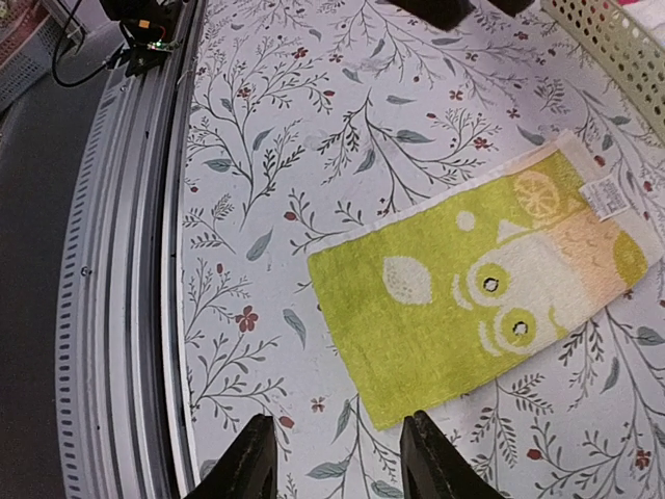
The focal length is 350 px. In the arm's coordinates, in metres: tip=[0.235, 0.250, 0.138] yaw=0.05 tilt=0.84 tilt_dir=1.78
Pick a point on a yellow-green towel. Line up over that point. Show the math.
Yellow-green towel: at (440, 295)
Spot straight below the gripper: (373, 404)
Gap right in the picture ~ 0.045 m
Gap up in the picture ~ 0.067 m
Picture right, in the arm's axes = (cos(yaw), sin(yaw)) = (cos(0.05), sin(0.05)) = (0.999, 0.050)
Picture up, in the arm's axes = (-sin(yaw), cos(yaw)) = (-0.050, 0.999)
Move = gap right * picture right + gap up * picture up = 0.045 * (0.999, 0.050) + 0.067 * (-0.050, 0.999) = (0.042, 0.069) m
Goal = tip + move = (0.235, 0.250) + (0.042, 0.069) = (0.277, 0.319) m
Length of the move = sqrt(0.042**2 + 0.069**2) = 0.081 m
Lined up before moving (within 0.02 m)? 0.081 >= 0.02, so no
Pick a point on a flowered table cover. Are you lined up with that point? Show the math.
Flowered table cover: at (340, 111)
Spot straight below the gripper: (373, 404)
Gap right in the picture ~ -0.017 m
Gap up in the picture ~ 0.243 m
Picture right, in the arm's axes = (cos(yaw), sin(yaw)) = (cos(0.05), sin(0.05)) = (0.999, 0.050)
Picture up, in the arm's axes = (-sin(yaw), cos(yaw)) = (-0.050, 0.999)
Move = gap right * picture right + gap up * picture up = -0.017 * (0.999, 0.050) + 0.243 * (-0.050, 0.999) = (-0.029, 0.242) m
Goal = tip + move = (0.235, 0.250) + (-0.029, 0.242) = (0.206, 0.492) m
Length of the move = sqrt((-0.029)**2 + 0.242**2) = 0.244 m
Lined up (within 0.02 m)? 0.244 >= 0.02, so no
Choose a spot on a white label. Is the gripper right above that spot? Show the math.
White label: at (606, 198)
Spot straight below the gripper: (373, 404)
Gap right in the picture ~ 0.184 m
Gap up in the picture ~ 0.122 m
Picture right, in the arm's axes = (cos(yaw), sin(yaw)) = (cos(0.05), sin(0.05)) = (0.999, 0.050)
Picture up, in the arm's axes = (-sin(yaw), cos(yaw)) = (-0.050, 0.999)
Move = gap right * picture right + gap up * picture up = 0.184 * (0.999, 0.050) + 0.122 * (-0.050, 0.999) = (0.178, 0.131) m
Goal = tip + move = (0.235, 0.250) + (0.178, 0.131) = (0.413, 0.381) m
Length of the move = sqrt(0.178**2 + 0.131**2) = 0.221 m
Lined up (within 0.02 m)? 0.221 >= 0.02, so no
